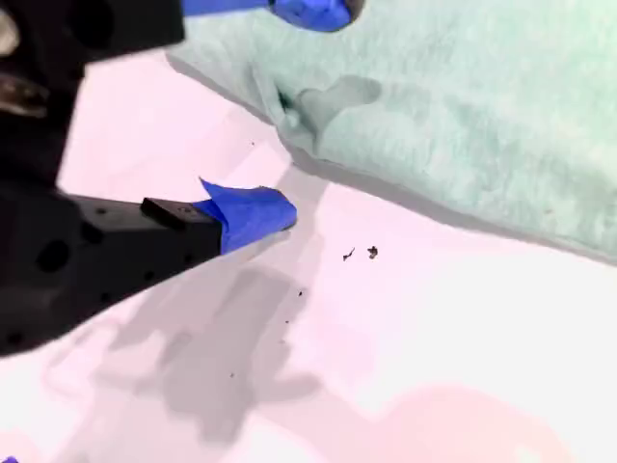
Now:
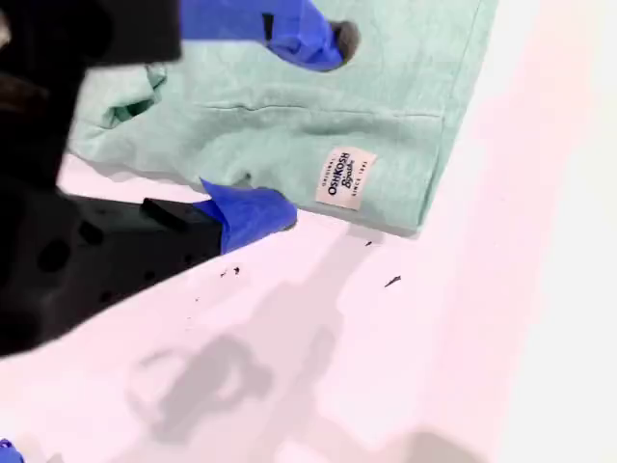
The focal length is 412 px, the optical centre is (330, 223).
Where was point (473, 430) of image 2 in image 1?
out of view
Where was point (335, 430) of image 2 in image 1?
out of view
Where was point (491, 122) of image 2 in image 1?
out of view
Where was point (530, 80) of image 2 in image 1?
out of view
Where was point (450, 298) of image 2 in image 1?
out of view
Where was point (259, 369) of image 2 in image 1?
out of view
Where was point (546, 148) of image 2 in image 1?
out of view
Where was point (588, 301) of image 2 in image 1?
out of view
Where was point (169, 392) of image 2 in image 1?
out of view
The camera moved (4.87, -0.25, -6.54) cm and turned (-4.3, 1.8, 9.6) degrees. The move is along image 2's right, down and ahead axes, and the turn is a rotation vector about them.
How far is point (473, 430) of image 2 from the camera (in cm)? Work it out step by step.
Same point in image 1: out of view, so can't triangulate
Estimated depth ≈ 12.6 cm
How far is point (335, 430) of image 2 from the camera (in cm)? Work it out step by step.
Same point in image 1: out of view, so can't triangulate
Estimated depth ≈ 14.0 cm
